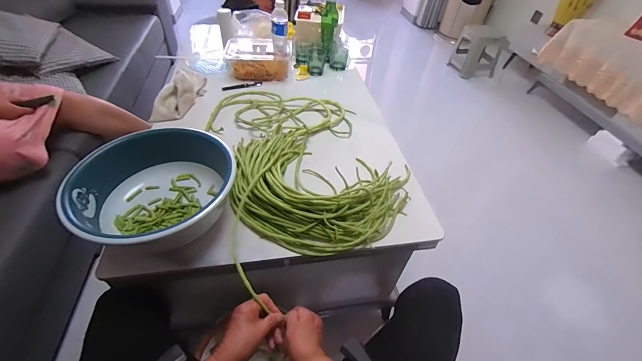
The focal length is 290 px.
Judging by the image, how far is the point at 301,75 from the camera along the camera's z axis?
1086mm

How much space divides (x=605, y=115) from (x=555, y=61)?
0.45 m

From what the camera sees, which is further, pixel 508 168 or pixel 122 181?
pixel 508 168

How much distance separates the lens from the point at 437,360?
496 mm

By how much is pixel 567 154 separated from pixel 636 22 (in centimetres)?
70.8

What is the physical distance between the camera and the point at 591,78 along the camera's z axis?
1574 mm

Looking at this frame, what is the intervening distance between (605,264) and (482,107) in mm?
1359

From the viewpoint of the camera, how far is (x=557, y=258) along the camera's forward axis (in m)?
1.76

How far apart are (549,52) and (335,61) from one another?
151.0cm

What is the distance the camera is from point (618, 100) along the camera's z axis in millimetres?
1463

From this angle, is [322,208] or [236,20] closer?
[322,208]

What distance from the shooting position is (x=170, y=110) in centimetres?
86.4

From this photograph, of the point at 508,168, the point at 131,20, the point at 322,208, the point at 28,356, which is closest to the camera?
the point at 322,208

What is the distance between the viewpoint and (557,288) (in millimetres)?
1706

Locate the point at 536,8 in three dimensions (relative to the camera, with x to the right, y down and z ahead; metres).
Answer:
(1.513, -1.203, 2.045)

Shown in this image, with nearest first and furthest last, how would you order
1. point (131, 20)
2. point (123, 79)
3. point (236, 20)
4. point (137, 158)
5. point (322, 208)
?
point (322, 208) → point (137, 158) → point (236, 20) → point (123, 79) → point (131, 20)

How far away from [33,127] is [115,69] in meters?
0.62

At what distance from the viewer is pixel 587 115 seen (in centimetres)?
162.4

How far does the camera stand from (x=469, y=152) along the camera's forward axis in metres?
2.48

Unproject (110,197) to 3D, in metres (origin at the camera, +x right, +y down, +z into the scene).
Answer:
(-0.450, 0.036, 0.624)

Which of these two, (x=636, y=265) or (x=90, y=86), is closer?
(x=90, y=86)

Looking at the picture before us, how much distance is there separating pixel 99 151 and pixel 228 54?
1.880 feet

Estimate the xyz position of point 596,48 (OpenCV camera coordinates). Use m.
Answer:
(1.449, -0.696, 1.536)
